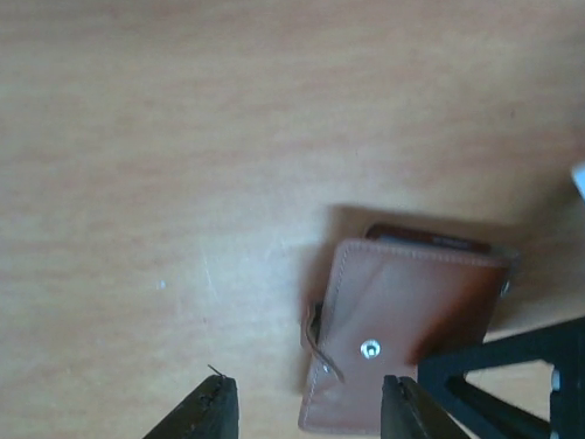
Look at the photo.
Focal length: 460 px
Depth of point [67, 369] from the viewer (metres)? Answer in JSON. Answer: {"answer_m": 0.217}
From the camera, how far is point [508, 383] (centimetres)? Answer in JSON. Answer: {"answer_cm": 23.4}
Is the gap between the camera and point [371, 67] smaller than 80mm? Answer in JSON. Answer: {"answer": false}
